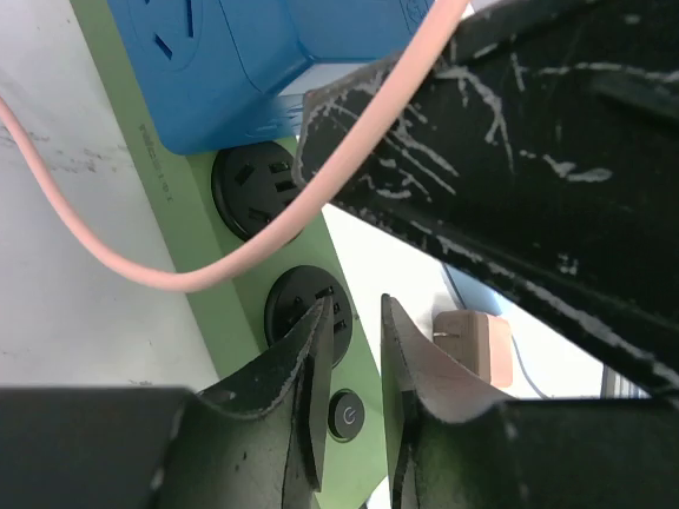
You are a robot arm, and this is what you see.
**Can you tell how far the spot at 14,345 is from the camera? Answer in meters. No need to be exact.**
Its depth is about 0.12 metres.

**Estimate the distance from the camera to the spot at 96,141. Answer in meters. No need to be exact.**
About 0.14 metres.

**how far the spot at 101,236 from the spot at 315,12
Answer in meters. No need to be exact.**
~0.09 metres

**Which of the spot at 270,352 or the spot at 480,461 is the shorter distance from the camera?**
Looks like the spot at 480,461.

